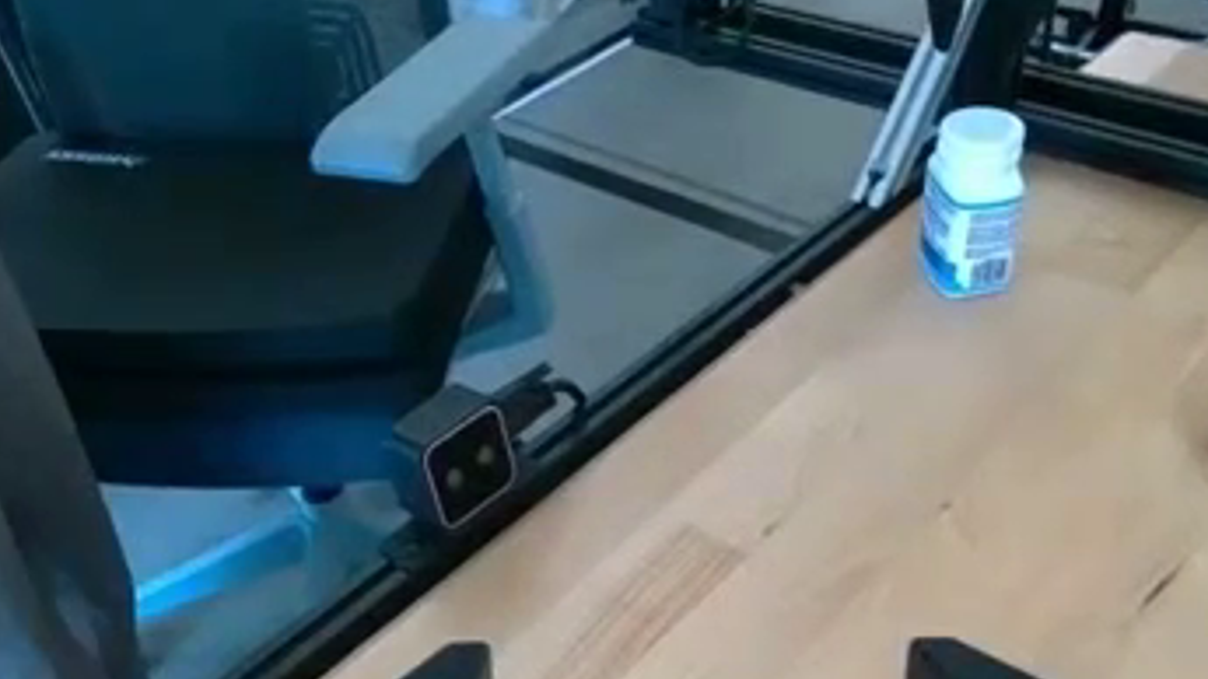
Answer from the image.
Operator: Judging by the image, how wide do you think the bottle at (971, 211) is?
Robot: 47 millimeters
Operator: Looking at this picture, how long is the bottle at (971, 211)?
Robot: 91 millimeters
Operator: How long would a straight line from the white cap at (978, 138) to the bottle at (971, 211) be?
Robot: 35 millimeters
